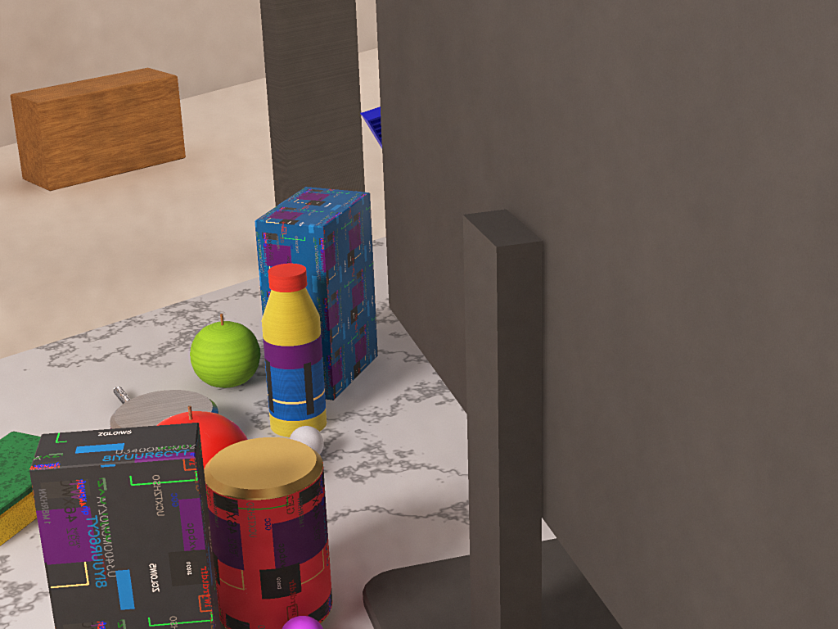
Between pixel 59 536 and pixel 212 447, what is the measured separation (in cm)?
21.3

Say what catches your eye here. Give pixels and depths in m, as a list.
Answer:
- bottle (293,353): 1.074 m

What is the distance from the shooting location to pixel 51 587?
0.758 m

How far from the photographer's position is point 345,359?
1.176 metres

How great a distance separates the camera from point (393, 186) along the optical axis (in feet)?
3.238

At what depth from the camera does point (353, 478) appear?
3.406 ft

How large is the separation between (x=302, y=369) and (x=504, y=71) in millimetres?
425

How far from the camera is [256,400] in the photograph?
116.9 cm

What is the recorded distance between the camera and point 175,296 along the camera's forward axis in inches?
119.30

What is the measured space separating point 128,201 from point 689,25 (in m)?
3.304

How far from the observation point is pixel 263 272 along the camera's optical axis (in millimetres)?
1140

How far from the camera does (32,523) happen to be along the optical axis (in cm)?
99.2

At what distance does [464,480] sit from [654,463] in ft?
1.449

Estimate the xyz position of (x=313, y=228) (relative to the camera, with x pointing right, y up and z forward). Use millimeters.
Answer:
(-86, 70, 1106)

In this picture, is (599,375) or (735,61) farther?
(599,375)

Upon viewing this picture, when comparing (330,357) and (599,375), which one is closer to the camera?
(599,375)

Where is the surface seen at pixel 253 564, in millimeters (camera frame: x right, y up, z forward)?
(-101, -152, 824)

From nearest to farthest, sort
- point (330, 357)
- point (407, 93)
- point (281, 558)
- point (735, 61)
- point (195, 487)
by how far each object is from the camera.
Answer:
point (735, 61) → point (195, 487) → point (281, 558) → point (407, 93) → point (330, 357)
